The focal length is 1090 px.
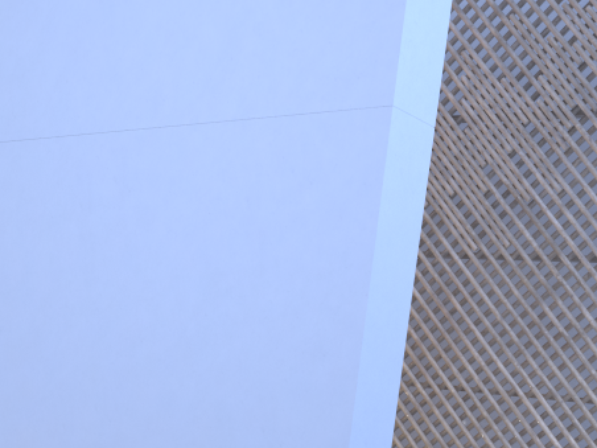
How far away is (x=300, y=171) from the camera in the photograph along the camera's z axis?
9.50 ft

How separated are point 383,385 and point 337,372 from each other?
134 millimetres

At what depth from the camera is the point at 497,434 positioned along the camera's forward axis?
651 centimetres

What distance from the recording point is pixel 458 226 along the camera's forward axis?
692 cm

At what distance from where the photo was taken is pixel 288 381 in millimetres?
2792

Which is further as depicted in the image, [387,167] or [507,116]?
[507,116]

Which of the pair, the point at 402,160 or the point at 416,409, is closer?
the point at 402,160

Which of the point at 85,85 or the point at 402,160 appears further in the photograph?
the point at 85,85

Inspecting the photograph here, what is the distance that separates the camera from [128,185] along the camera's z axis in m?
3.26

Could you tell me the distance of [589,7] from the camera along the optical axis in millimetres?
6796

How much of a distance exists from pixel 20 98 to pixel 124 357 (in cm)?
92

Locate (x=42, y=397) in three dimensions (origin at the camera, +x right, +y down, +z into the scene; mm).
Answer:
(-786, 506, 3354)

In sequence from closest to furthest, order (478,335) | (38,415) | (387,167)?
(387,167), (38,415), (478,335)

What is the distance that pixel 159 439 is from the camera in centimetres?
303

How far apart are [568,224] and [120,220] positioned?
3949 mm

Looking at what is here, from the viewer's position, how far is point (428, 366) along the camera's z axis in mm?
6896

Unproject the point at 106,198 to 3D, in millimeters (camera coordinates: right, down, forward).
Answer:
(-552, -63, 3313)

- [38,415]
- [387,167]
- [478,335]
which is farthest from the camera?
[478,335]

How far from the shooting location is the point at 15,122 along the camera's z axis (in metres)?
3.62

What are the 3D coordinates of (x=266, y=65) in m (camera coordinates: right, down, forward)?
(-0.08, -0.37, 3.03)

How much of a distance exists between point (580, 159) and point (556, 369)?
115 centimetres

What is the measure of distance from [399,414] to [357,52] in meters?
5.74

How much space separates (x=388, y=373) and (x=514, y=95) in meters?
4.38
